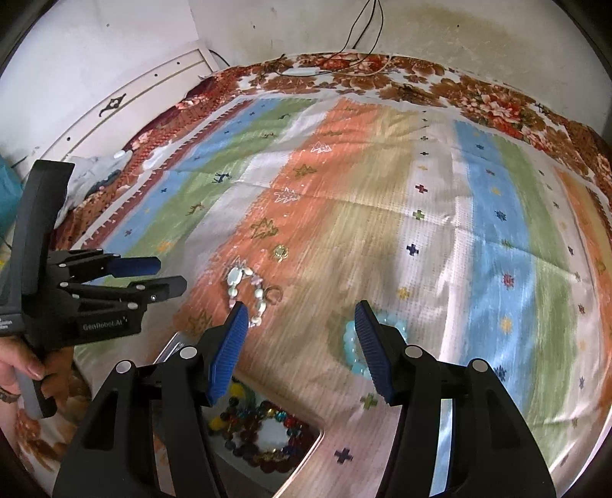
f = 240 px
Q1. How far apart are point (412,128) and point (445,295) in real space, point to point in cm?
A1. About 38.8 cm apart.

Q2. Say which is more distant from the camera: point (141,336) or point (287,66).
A2. That's point (287,66).

Q3. Which of point (440,331) and point (467,198) is at the front, depth-wise?
A3. It looks like point (440,331) is nearer.

Q4. Calculate the distance from point (141,336) to point (287,66). Report lengths in cm.
A4. Around 105.3 cm.

Q5. If you measured straight from point (410,439) to point (440,331) with a ruler, what would you get in cm?
A5. Roughly 20.0 cm in a straight line.

Q6. What's the z-distance of point (412,128) from the camera in cm?
A6. Roughly 42.8 cm.

Q7. Is point (445,295) or point (410,439) the nearer one?
A7. Point (410,439) sits closer.

